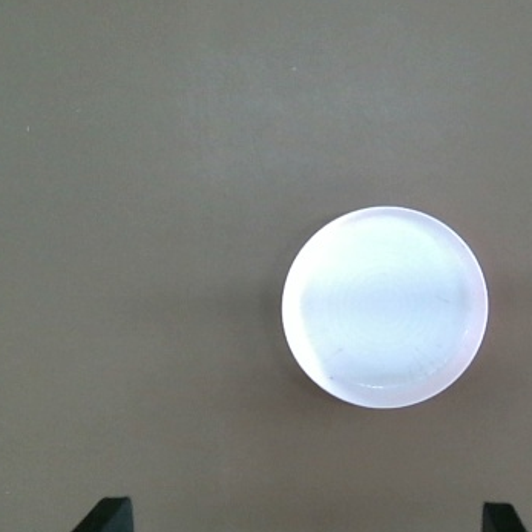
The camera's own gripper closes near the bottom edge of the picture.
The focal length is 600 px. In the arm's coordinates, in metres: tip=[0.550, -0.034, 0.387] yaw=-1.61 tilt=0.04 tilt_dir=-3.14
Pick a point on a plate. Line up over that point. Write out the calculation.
Plate: pixel (384, 290)
Going straight down, the gripper lands at: (335, 300)
Gap right in the image ≈ 0.045 m
Gap up in the image ≈ 0.009 m
Image right, in the arm's axes = (cos(yaw), sin(yaw)) = (cos(-1.61), sin(-1.61)) = (-0.039, -0.999)
Image up, in the arm's axes = (-sin(yaw), cos(yaw)) = (0.999, -0.039)
Move = gap right * image right + gap up * image up = 0.045 * (-0.039, -0.999) + 0.009 * (0.999, -0.039) = (0.007, -0.045) m
Target = tip + move = (0.550, -0.034) + (0.007, -0.045) = (0.557, -0.079) m
Distance to move = sqrt(0.007^2 + (-0.045)^2) = 0.046 m
Lined up to begin with (within 0.02 m)? 0.046 >= 0.02, so no
